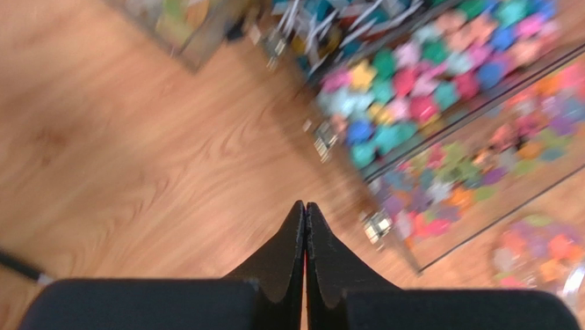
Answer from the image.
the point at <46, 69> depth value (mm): 313
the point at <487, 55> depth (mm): 313
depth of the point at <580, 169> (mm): 334
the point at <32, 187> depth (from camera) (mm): 318
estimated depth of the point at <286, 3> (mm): 299
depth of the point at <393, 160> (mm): 271
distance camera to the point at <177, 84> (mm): 318
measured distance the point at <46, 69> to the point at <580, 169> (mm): 471
